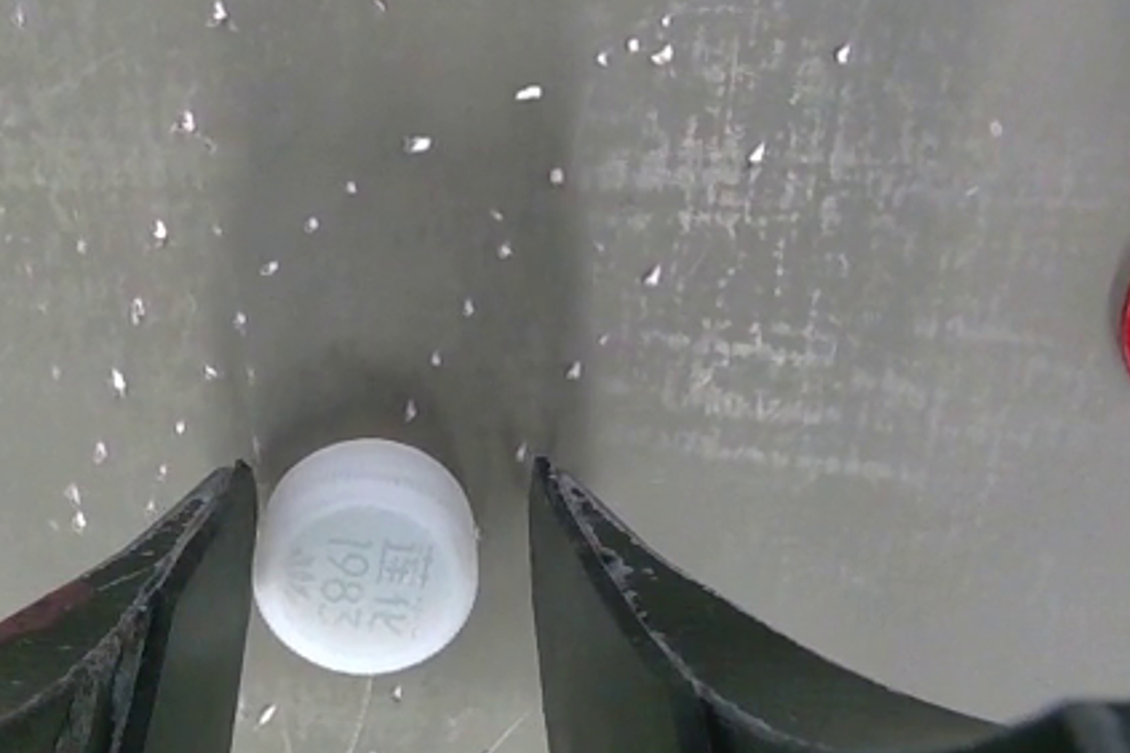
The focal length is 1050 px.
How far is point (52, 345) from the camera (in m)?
0.150
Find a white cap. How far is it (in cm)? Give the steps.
Position in the image: (364, 538)
Edges: (365, 439), (365, 674)
Apparent size = 674 - 439 = 235 px
Actual size ≈ 3.1 cm
Distance from the camera = focal length * actual size / apparent size = 1050 * 3.1 / 235 = 13.9 cm
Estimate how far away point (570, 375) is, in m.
0.147
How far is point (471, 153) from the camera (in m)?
0.139
